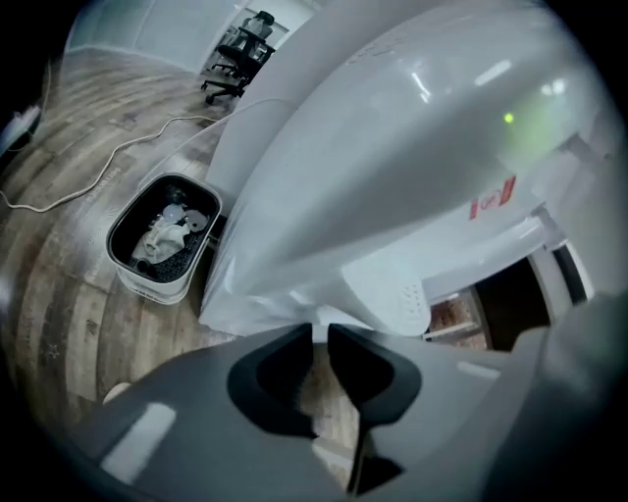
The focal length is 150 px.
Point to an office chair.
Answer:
(240, 44)

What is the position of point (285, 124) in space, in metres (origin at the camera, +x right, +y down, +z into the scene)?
(-0.053, -0.215, 0.202)

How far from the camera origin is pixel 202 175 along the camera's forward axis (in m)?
0.493

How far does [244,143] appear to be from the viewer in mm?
229

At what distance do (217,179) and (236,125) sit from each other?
0.452 ft

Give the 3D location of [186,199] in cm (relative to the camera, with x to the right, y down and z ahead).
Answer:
(-29.9, -11.9, 26.9)

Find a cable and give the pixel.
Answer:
(88, 188)

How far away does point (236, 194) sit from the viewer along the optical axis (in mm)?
321

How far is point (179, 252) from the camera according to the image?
23.3cm

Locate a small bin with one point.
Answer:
[161, 236]

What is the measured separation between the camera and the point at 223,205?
34.4 cm

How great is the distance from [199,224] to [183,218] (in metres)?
0.042

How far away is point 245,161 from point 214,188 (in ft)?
0.391

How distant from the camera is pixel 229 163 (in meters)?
0.260

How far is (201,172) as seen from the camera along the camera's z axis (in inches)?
19.57

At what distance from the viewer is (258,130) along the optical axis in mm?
211
